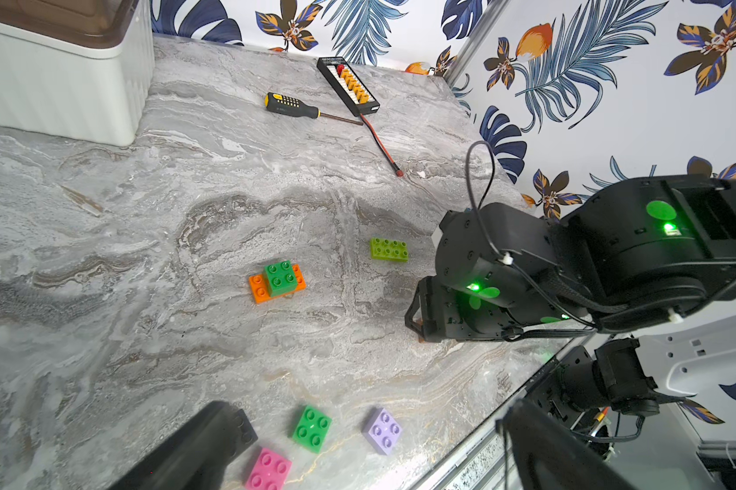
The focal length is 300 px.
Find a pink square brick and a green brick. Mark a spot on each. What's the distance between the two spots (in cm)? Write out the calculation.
Pink square brick: pixel (270, 470), depth ≈ 27.8 cm
Green brick: pixel (312, 428), depth ≈ 30.7 cm
Gap in the image plane ≈ 3.9 cm
Depth gap = 30.7 − 27.8 = 2.9 cm
Total distance = √(gap in the image plane² + depth gap²) = √(3.9² + 2.9²) = 4.9 cm
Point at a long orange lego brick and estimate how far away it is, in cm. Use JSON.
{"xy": [259, 287], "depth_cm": 36.0}
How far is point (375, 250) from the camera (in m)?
0.458
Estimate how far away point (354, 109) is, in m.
0.598
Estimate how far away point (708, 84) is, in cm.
54.0
